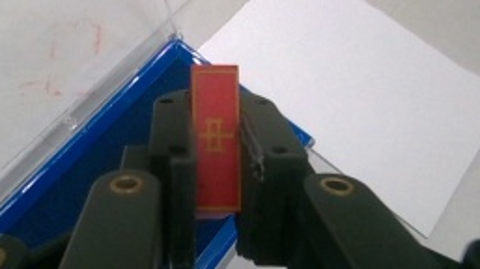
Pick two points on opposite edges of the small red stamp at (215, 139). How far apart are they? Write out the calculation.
Physical size ~ 3.9 cm
Endpoints: (215, 66), (215, 217)
Size in the image = 217 - 66 = 151 px
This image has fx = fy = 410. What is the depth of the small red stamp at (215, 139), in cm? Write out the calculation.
Distance = focal length * physical size / size in the image = 410 * 3.9 / 151 = 10.6 cm
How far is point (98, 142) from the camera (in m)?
0.179
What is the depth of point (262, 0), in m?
0.230
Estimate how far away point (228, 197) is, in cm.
10.3
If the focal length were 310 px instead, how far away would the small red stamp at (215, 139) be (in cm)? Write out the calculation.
Distance = focal length * physical size / size in the image = 310 * 3.9 / 151 = 8.0 cm
